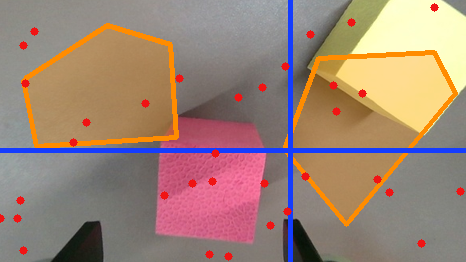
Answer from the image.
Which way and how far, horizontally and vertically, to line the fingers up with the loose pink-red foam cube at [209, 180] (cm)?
0.9 centimeters to the right, 2.0 centimeters up

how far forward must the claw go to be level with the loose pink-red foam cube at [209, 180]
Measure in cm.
1.4 centimeters

